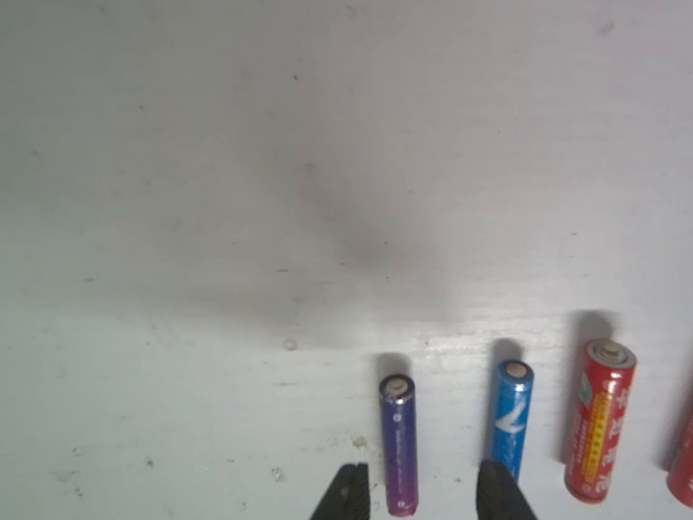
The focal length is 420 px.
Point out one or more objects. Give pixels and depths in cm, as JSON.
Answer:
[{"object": "slim purple cylindrical battery", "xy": [398, 447], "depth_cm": 11.8}, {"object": "white tabletop", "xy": [160, 201], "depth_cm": 10.7}]

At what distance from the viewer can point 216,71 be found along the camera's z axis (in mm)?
94

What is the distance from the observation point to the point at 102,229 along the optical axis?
0.11 metres

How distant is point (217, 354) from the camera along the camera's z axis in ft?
0.40

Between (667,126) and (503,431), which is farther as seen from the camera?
(503,431)

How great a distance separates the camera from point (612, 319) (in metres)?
0.11

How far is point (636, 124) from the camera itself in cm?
8.7

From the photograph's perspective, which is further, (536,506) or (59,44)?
(536,506)

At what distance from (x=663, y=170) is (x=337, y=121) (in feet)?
0.26

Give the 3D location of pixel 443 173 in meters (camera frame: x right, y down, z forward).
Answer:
(0.024, -0.019, 0.097)

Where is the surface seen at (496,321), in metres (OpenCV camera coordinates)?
(0.042, 0.016, 0.110)

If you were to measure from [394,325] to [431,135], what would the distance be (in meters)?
0.05

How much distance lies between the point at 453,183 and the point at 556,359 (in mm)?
59

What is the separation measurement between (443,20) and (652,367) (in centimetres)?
10.9

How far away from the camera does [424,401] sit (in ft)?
0.40

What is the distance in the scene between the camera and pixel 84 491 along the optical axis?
14.5 centimetres

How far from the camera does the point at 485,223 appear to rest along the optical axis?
100mm
